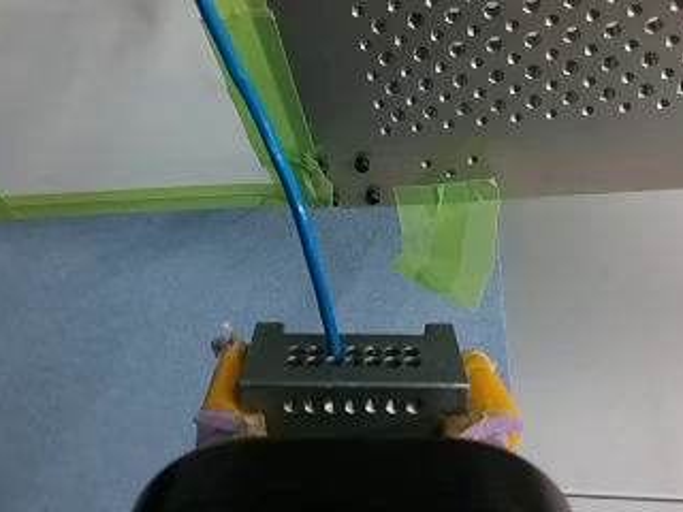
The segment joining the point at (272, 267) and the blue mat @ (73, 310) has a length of 20.8 cm.
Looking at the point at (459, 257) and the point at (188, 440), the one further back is the point at (188, 440).
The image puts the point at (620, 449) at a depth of 74.0 cm.
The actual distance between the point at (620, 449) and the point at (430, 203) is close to 46.6 cm.
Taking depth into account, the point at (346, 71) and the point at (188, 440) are 48.4 cm apart.
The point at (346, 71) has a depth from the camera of 38.3 cm.
